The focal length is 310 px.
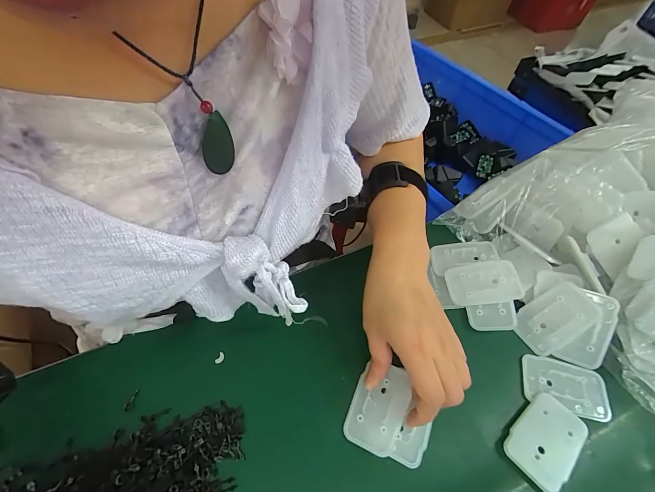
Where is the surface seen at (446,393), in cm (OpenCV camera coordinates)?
(8.9, 11.1, 23.0)

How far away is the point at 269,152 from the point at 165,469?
249 mm

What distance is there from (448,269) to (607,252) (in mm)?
143

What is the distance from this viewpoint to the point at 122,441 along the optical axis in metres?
0.249

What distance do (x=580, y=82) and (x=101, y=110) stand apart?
3.281ft

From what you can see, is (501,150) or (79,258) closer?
(79,258)

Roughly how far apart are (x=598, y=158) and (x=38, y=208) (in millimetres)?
430

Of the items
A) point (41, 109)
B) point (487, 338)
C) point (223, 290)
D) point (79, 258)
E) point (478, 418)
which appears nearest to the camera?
point (41, 109)

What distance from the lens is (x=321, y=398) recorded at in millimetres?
274

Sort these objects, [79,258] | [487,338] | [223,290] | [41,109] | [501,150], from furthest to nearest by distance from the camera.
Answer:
[501,150]
[487,338]
[223,290]
[79,258]
[41,109]

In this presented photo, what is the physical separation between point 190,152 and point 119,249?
6.4cm

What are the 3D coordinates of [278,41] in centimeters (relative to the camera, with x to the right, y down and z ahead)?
(-2.4, -10.1, 15.3)

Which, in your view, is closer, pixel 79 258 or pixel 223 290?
pixel 79 258

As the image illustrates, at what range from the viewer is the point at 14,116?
128mm

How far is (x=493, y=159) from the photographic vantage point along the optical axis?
2.373 feet

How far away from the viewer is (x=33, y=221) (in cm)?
14.5

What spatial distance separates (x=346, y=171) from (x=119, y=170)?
0.454ft

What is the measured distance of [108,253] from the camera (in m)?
0.163

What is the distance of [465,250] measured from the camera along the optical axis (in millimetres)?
343

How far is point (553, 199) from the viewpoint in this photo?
0.311 m

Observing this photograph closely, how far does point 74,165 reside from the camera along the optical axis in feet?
0.486

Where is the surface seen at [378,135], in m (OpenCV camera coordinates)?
(0.051, -0.110, 0.305)

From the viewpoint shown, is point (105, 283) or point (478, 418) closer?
point (105, 283)
